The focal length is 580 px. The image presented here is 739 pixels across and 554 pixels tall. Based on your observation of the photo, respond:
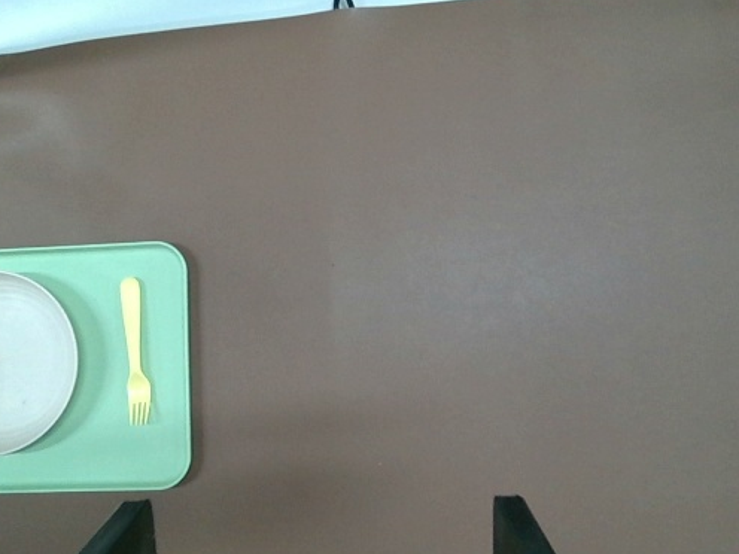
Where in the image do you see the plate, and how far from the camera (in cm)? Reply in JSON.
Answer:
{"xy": [17, 370], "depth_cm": 62.2}

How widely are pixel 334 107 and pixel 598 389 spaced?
16.18 inches

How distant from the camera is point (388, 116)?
636 millimetres

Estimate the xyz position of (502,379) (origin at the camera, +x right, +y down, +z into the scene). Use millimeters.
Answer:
(139, 106, 598)

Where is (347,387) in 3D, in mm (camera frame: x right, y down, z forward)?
(-23, 117, 605)

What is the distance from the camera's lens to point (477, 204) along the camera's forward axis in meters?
0.620

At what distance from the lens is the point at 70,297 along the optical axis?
0.630 meters

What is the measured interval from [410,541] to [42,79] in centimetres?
65.7

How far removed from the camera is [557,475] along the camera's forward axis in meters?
0.583

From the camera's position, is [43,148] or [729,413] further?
[43,148]

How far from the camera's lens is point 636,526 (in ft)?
1.882

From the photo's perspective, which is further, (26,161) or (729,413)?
(26,161)

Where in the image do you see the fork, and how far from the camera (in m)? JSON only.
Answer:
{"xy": [136, 352], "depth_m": 0.618}

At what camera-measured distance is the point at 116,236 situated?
25.07 inches

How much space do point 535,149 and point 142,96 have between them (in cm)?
44.1

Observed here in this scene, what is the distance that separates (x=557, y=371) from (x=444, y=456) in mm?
147

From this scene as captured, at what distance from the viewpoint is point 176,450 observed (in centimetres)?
60.4

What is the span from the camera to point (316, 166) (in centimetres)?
63.4
